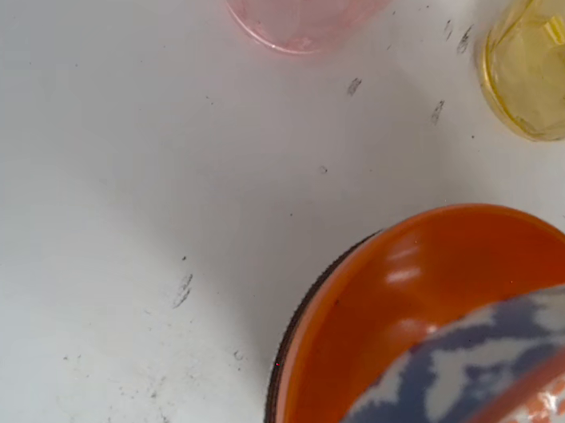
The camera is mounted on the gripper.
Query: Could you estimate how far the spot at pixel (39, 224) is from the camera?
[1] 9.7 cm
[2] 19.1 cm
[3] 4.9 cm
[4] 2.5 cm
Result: 2
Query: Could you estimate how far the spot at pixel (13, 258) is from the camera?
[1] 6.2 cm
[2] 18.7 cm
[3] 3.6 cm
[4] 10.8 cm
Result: 2
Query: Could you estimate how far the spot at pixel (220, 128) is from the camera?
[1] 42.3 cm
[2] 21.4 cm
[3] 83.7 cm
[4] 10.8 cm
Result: 2
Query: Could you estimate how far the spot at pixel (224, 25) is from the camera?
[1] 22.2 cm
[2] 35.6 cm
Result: 1
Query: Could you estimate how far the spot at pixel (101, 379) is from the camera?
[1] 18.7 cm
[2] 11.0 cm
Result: 1
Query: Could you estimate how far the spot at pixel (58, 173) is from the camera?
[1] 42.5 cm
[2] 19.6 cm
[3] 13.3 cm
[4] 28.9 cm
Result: 2
